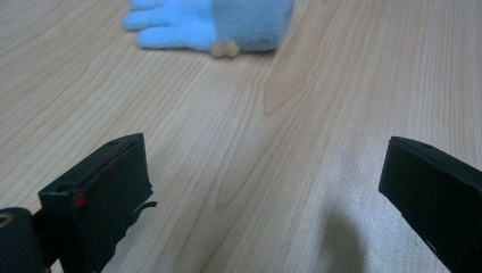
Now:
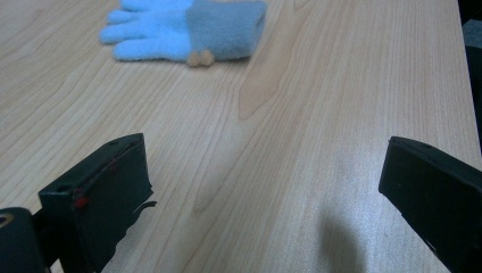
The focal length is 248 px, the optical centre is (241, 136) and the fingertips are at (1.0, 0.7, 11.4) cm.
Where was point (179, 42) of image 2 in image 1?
[203, 31]
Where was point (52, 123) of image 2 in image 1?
[76, 108]
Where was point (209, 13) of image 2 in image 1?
[236, 2]
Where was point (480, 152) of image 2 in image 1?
out of view
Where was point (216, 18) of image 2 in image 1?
[243, 8]
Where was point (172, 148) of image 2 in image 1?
[195, 140]
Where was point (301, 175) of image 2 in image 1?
[327, 175]
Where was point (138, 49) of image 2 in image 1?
[161, 37]
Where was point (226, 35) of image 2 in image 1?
[253, 25]
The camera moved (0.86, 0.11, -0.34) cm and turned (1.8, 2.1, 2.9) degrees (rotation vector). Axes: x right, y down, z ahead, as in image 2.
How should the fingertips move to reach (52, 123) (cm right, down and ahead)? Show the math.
Same point in image 1: (76, 108)
Lens distortion: small
With the camera's turn undone = (76, 108) rotated by (-1.8, -2.1, -2.9) degrees = (62, 124)
Shift in x = 62 - 52 = 10 px
Pixels from centre = 62 - 241 = -179 px
Depth = (focal length * move right - pixels from centre * move ahead) / shift = (248 * 0.86 - (-179) * (-0.34)) / 10 = (213.28 - 60.86) / 10 = 152.42 / 10 = 15.2 cm
Right of the camera = (x - centre x) * depth / focal length = (52 - 241) * 15.2 / 248 = -11.6 cm
Down from the camera = (y - centre y) * depth / focal length = (123 - 136) * 15.2 / 248 = -0.8 cm
Offset = (right, down, depth) - fingertips = (-11.6, -0.8, 15.2) - (1.0, 0.7, 11.4) = (-12.6, -1.5, 3.8) cm
Would the fingertips close on that exact spot? no
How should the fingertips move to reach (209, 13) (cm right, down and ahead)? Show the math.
Same point in image 1: (236, 2)
Lens distortion: small
With the camera's turn undone = (236, 2) rotated by (-1.8, -2.1, -2.9) degrees = (221, 12)
Shift in x = 221 - 209 = 12 px
Pixels from centre = 221 - 241 = -20 px
Depth = (focal length * move right - pixels from centre * move ahead) / shift = (248 * 0.86 - (-20) * (-0.34)) / 12 = (213.28 - 6.8) / 12 = 206.48 / 12 = 17.2 cm
Right of the camera ≈ -2.2 cm
Down from the camera ≈ -8.7 cm
Offset = (right, down, depth) - fingertips = (-2.2, -8.7, 17.2) - (1.0, 0.7, 11.4) = (-3.2, -9.4, 5.8) cm
Would the fingertips close on that exact spot? no
